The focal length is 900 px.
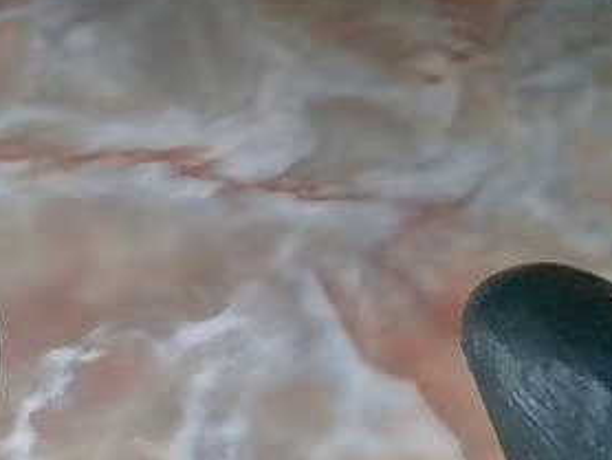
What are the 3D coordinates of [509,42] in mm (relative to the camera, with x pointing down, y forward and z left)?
(-95, 484, -102)

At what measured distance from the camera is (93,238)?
41.1 centimetres

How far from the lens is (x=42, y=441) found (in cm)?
34.1

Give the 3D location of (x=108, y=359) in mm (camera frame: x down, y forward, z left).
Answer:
(54, 364, 82)

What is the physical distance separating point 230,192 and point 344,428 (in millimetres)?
135

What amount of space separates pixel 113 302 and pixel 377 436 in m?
0.128

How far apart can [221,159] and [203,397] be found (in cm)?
13.5

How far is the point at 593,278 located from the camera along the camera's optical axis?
10.5cm

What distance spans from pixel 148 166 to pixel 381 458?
19.1 centimetres

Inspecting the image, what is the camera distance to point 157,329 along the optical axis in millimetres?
374

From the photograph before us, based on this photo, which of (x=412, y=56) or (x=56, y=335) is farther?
(x=412, y=56)

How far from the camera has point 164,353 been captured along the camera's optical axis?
36.6cm

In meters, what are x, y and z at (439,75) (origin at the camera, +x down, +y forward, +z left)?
(-0.077, 0.471, -0.065)

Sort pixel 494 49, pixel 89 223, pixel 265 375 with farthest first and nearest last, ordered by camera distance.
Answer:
pixel 494 49
pixel 89 223
pixel 265 375

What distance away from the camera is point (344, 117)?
1.491ft

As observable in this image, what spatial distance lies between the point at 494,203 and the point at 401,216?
4.0 cm

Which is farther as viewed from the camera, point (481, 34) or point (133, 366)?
point (481, 34)

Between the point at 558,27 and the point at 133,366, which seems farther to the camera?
the point at 558,27

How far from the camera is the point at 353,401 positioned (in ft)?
1.140

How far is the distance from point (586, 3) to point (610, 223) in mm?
157

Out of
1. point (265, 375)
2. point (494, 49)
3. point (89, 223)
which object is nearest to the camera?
point (265, 375)

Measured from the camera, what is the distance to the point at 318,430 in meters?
0.340

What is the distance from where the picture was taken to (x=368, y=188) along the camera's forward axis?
422 mm
